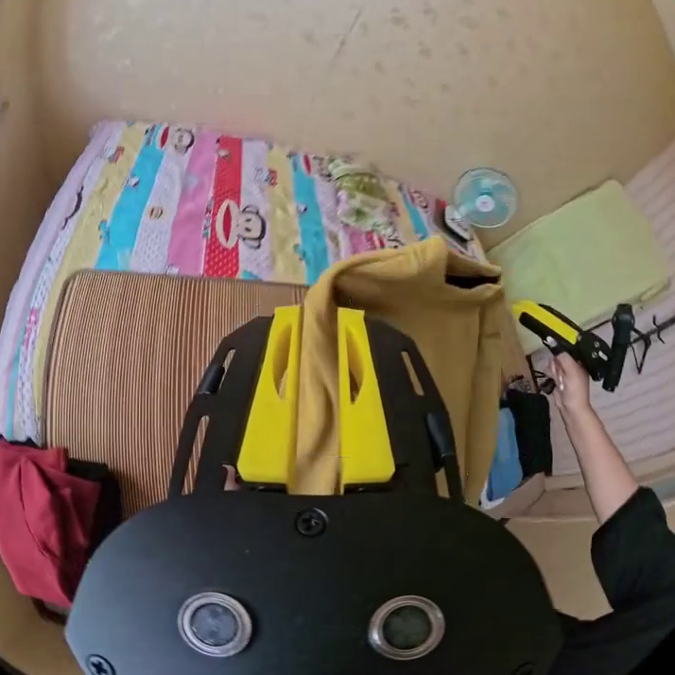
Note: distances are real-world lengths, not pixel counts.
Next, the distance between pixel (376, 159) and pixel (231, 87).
77.3 cm
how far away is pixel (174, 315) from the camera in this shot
57.3 cm
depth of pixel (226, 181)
79.7 cm
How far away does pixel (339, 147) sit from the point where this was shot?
106.8 cm
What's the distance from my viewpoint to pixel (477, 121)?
93.7 cm
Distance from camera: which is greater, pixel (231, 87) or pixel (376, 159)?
pixel (376, 159)
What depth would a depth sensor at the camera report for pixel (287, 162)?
98.7 cm
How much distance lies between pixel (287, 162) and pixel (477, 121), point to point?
97.8 cm
